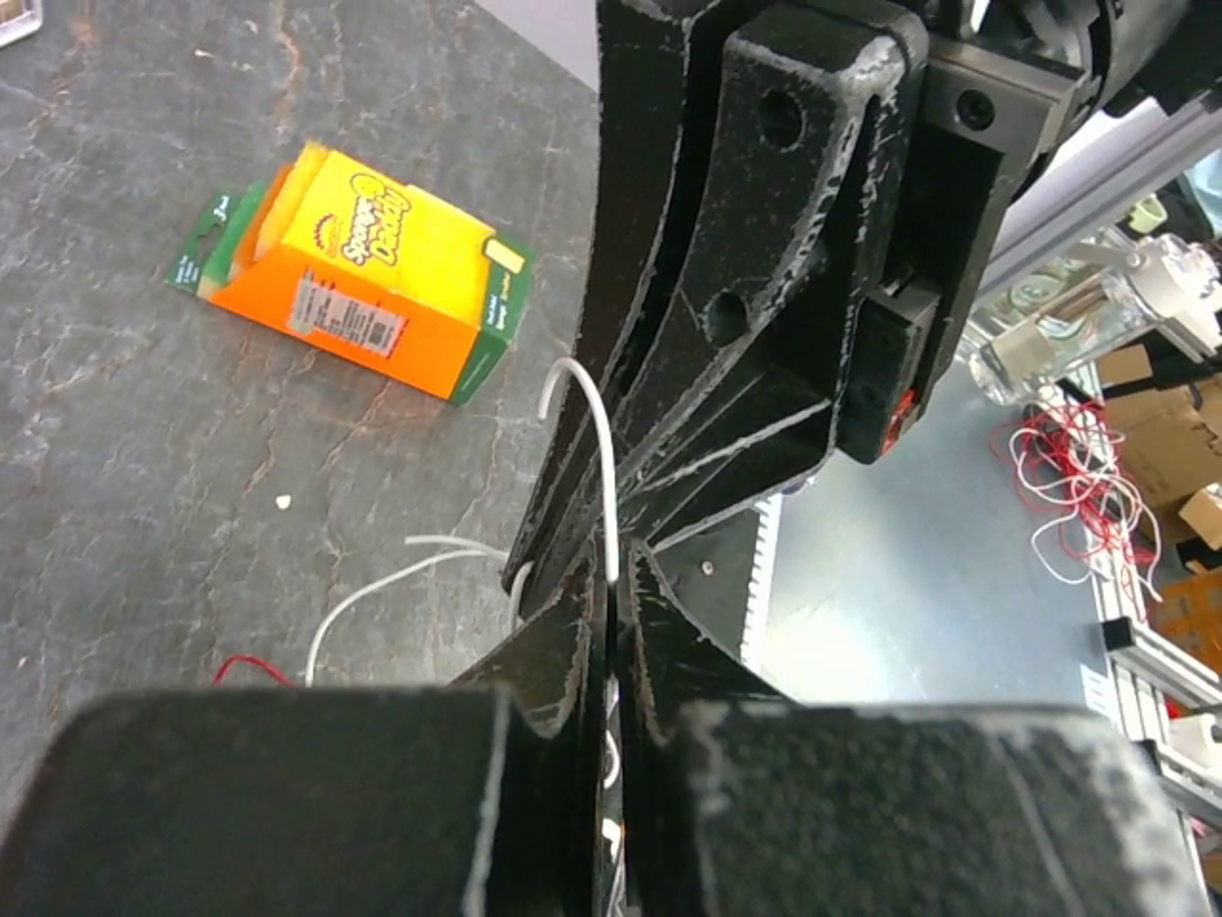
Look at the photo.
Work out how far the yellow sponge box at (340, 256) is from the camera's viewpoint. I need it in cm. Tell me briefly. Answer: Somewhere near 34.2cm.
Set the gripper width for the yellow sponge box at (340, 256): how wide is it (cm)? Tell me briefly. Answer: Best guess: 9.2cm.
